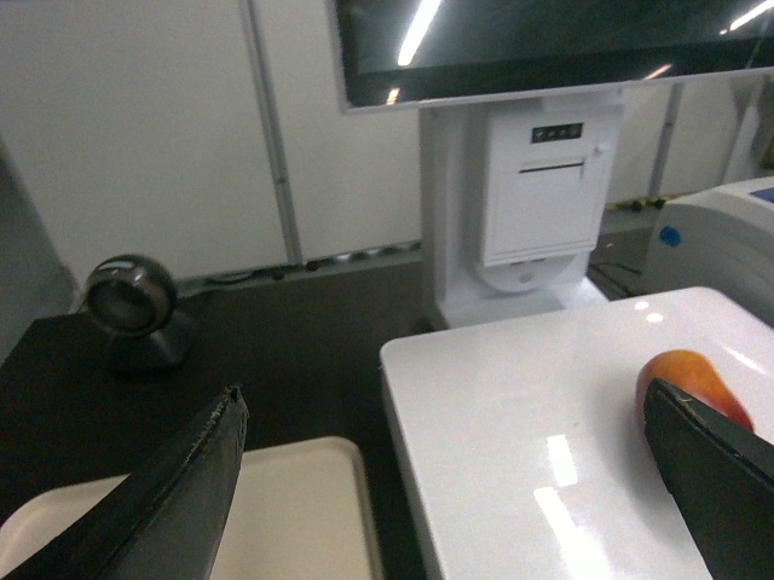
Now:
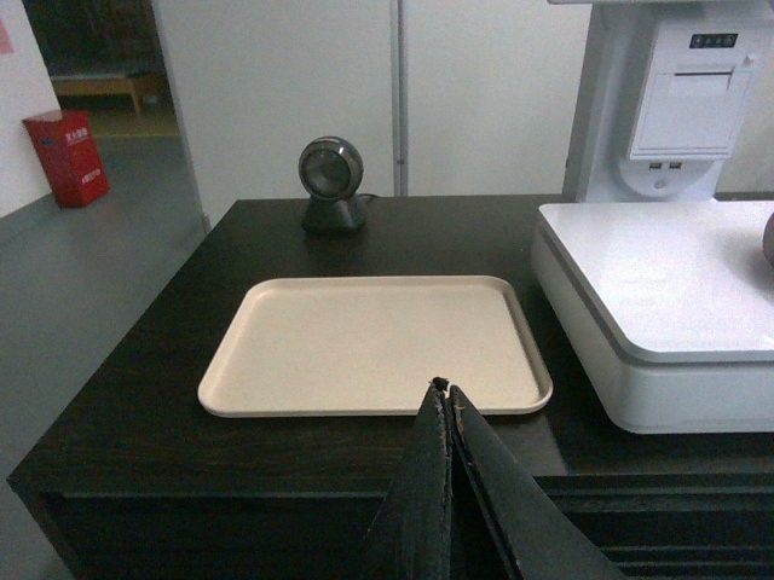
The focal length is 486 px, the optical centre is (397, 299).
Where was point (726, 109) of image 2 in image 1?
[583, 201]
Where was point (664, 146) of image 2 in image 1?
[521, 248]
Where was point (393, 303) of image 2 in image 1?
hidden
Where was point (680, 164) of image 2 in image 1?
[543, 259]
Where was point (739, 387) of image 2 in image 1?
out of view
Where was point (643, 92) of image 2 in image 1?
[487, 196]
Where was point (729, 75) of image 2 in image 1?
[581, 166]
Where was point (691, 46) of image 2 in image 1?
[533, 141]
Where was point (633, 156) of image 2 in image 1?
[487, 263]
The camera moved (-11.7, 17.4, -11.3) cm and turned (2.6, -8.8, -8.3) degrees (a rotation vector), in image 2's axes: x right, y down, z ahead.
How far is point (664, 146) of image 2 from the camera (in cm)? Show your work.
In image 1: (521, 248)
Lens distortion: small
With the camera's turn undone = (521, 248) rotated by (-2.6, 8.8, 8.3) degrees = (609, 293)
Parallax in y = 293 − 146 = 147 px
Pixels from centre = 293 − 299 = -6 px
Depth = (focal length × move down − pixels from centre × move ahead) ÷ parallax = (486 × 17.4 − (-6) × (-11.3)) ÷ 147 = (8456.4 − 67.8) ÷ 147 = 8388.6 ÷ 147 = 57.1 cm
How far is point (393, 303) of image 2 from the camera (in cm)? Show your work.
In image 1: hidden, so can't triangulate
Depth by eye ≈ 54.6 cm
